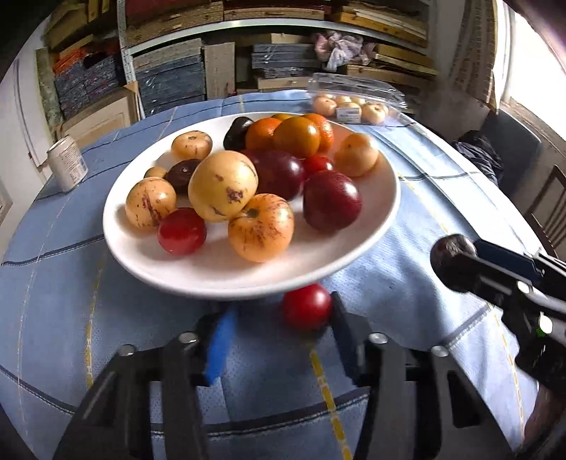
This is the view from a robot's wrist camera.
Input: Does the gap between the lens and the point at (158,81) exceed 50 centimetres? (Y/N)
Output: Y
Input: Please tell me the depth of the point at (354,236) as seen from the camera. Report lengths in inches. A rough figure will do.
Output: 5 inches
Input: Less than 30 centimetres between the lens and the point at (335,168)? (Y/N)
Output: Y
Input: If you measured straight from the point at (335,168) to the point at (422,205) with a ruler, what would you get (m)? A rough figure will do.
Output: 0.10 metres
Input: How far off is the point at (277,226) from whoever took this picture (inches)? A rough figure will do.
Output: 5 inches
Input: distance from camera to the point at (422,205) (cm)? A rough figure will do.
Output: 19 centimetres
